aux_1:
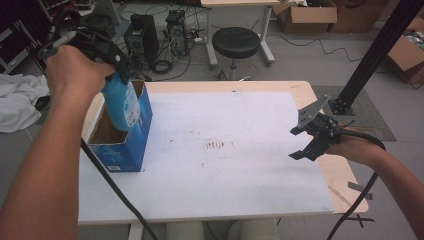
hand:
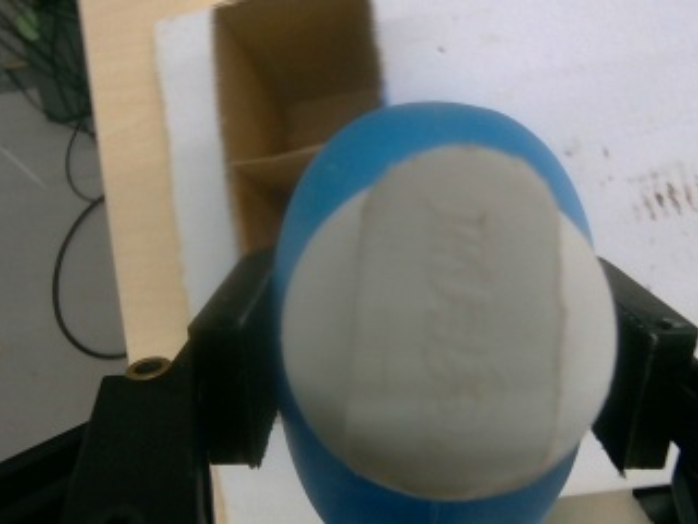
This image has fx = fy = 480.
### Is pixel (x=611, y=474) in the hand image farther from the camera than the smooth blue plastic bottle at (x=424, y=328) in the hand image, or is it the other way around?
The farther one is pixel (x=611, y=474) in the hand image.

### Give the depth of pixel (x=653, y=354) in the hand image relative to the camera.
Depth: 0.073m.

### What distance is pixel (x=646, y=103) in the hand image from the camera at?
It's about 0.397m away.

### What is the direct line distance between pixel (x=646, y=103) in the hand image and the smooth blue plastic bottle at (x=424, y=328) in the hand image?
Roughly 0.441m in a straight line.

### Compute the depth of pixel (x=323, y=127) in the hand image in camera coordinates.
0.440m, roughly.

